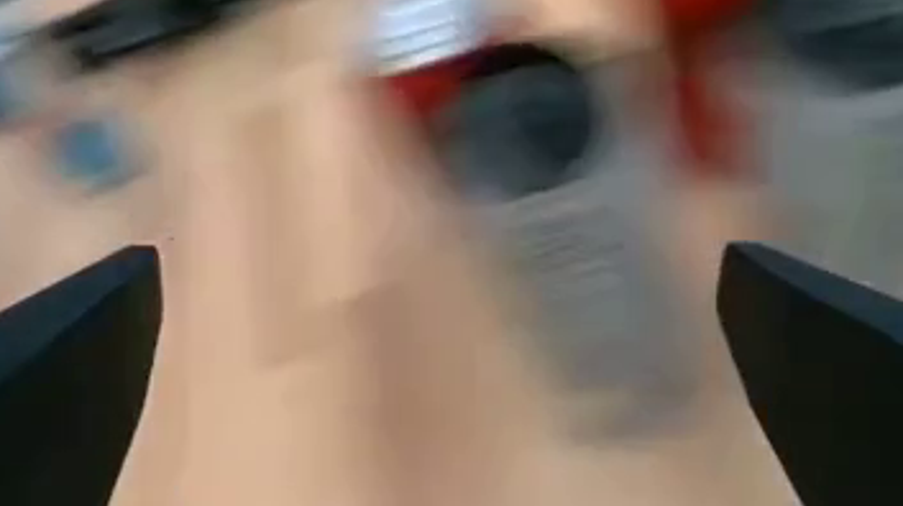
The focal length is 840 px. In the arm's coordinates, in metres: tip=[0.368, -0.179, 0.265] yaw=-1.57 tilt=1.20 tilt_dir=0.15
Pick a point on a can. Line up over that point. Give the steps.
Can: at (438, 24)
Where the gripper would land: below the image
Error right in the image ≈ -0.020 m
Error up in the image ≈ 0.180 m
Image right, in the arm's axes = (cos(yaw), sin(yaw)) = (cos(-1.57), sin(-1.57)) = (0.001, -1.000)
Image up, in the arm's axes = (-sin(yaw), cos(yaw)) = (1.000, 0.001)
Move = error right · image right + error up · image up = -0.020 · (0.001, -1.000) + 0.180 · (1.000, 0.001) = (0.180, 0.020) m
New position = tip + move = (0.368, -0.179) + (0.180, 0.020) = (0.548, -0.159) m
Distance to move = √(0.180² + 0.020²) = 0.181 m
Lined up already (within 0.02 m)? 0.181 ≥ 0.02, so no
